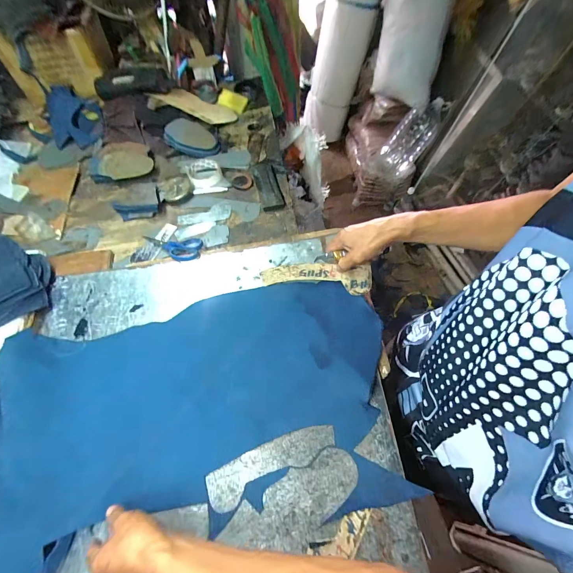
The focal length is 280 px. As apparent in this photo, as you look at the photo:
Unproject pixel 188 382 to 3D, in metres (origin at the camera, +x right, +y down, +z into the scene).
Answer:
(-0.171, 0.168, 0.496)

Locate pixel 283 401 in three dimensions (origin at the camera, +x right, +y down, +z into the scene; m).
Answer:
(-0.004, 0.193, 0.469)

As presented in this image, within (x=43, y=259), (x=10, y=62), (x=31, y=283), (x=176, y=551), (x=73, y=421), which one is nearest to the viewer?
(x=176, y=551)

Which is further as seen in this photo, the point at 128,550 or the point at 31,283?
the point at 31,283

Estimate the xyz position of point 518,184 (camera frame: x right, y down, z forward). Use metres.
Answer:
(1.125, -0.491, 1.364)

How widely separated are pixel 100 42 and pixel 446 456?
60.59 inches

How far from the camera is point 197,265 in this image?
61.1 cm

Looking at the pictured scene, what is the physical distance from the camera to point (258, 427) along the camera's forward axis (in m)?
0.455

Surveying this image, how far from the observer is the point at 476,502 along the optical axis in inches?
11.77

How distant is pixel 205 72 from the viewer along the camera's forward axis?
3.143 feet

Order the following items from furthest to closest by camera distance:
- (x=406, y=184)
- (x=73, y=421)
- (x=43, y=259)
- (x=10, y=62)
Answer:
(x=406, y=184) > (x=10, y=62) > (x=43, y=259) > (x=73, y=421)

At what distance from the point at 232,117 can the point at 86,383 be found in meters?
0.817

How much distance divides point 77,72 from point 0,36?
15.9 centimetres

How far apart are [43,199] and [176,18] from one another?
1.072 metres

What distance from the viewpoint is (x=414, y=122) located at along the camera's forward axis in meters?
1.482

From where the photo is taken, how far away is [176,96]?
0.844 m

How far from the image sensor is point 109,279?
61.6 cm

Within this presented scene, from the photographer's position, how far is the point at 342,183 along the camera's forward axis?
1.940 m

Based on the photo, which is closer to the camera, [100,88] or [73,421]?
[73,421]

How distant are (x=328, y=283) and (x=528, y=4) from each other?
1340 mm

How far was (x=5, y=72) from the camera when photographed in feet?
2.729

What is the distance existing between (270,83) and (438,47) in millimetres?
1174
